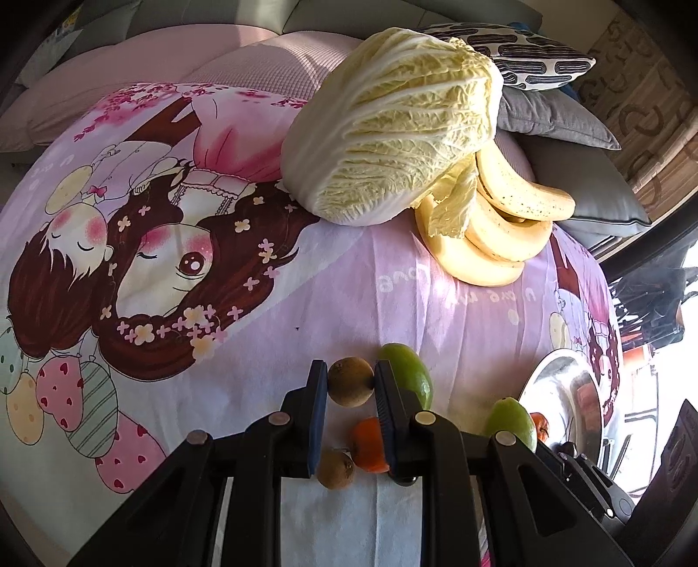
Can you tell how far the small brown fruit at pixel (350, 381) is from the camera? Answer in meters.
~0.119 m
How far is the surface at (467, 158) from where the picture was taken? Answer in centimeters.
~13.3 cm
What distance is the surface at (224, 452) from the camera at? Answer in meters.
~0.065 m
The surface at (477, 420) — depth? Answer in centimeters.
~19.1 cm
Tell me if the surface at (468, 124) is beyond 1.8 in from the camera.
yes
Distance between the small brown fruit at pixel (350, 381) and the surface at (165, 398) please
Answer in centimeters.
~12.3 cm
